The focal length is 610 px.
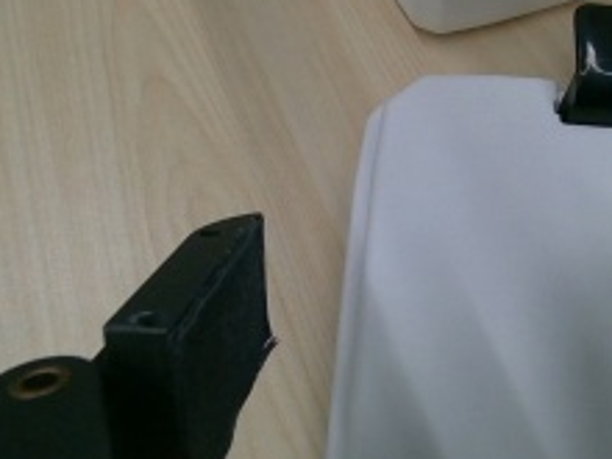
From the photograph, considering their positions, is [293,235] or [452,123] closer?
[452,123]

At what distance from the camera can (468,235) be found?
6.09 inches

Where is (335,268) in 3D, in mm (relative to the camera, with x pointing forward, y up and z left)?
(184, -12, -10)

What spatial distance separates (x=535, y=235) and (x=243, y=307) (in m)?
0.093

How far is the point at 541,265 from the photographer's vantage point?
0.149 metres

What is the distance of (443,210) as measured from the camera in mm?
159

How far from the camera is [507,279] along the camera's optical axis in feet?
0.487

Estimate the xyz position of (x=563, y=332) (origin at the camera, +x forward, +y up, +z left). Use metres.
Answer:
(0.141, -0.025, -0.063)

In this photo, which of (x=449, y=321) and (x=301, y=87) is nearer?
(x=449, y=321)

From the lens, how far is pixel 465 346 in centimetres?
14.3

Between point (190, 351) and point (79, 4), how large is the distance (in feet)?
0.678

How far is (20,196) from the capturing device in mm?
206

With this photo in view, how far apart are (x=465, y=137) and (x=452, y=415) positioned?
0.251ft

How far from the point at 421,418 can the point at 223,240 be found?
7.2 cm

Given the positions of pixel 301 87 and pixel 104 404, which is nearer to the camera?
pixel 104 404

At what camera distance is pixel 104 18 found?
236 mm

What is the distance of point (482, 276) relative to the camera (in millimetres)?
149

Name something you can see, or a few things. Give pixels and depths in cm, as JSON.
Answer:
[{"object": "white lid", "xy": [582, 293], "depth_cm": 14.4}]
